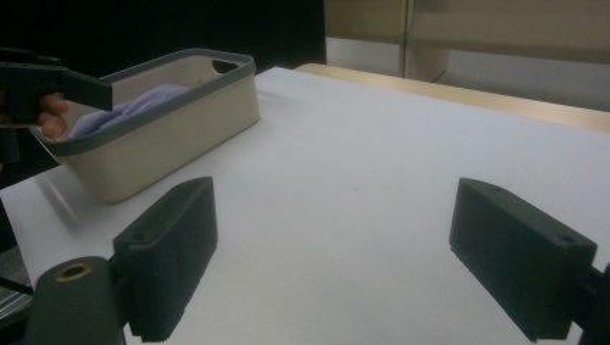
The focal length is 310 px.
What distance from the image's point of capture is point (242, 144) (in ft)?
1.409

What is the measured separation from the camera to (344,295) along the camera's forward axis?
23.1cm

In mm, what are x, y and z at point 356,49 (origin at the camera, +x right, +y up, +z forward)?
(461, 1099, 2789)

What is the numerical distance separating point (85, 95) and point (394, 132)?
335 millimetres

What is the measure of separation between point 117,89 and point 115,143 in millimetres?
202

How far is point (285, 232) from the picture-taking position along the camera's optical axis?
0.954 feet

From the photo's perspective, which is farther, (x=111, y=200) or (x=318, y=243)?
(x=111, y=200)

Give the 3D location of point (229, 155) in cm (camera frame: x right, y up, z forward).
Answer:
(-9.9, 2.2, 41.2)

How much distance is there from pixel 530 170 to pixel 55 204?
1.743ft

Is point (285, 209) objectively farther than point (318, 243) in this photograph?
Yes

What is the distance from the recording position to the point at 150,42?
1063mm

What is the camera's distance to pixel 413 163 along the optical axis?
348mm

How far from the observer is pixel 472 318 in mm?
205

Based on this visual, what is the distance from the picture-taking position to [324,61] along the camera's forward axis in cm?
151.4

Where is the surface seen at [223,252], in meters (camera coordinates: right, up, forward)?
(-0.072, -0.072, 0.280)

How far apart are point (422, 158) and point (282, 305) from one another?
0.733 feet

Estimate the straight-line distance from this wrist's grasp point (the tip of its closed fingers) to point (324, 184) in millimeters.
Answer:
227

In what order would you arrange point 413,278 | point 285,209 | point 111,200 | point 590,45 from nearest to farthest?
1. point 413,278
2. point 285,209
3. point 111,200
4. point 590,45

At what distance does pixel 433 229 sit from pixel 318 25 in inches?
52.44

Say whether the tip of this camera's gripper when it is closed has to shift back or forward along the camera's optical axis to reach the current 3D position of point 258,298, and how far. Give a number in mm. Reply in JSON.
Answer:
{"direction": "forward", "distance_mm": 125}

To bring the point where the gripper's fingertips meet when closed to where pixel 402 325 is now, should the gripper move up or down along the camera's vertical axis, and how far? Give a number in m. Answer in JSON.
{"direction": "down", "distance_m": 0.096}

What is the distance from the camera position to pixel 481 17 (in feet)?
4.545

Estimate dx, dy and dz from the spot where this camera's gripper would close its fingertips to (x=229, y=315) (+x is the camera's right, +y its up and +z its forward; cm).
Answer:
(-6.4, -9.9, 11.7)

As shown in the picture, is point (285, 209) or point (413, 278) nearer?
point (413, 278)

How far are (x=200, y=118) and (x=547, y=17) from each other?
1.484 metres

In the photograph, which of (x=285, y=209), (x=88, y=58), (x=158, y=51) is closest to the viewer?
(x=285, y=209)

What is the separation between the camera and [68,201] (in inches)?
14.69
